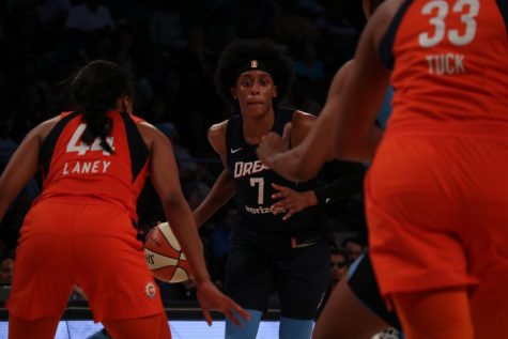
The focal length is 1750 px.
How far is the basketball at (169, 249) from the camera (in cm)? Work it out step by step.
Opposite edges: (155, 226), (180, 282)
True size ≈ 31.5 cm
Size in the image = √((180 - 155)² + (282 - 226)²) = 61 px
Depth = focal length · true size / size in the image = 1750 · 31.5 / 61 = 903.7 cm
